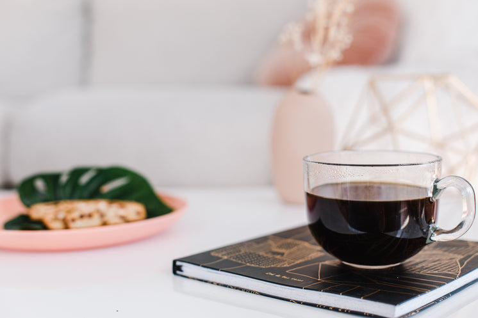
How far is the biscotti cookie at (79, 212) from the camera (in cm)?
95.8
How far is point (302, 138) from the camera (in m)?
1.187
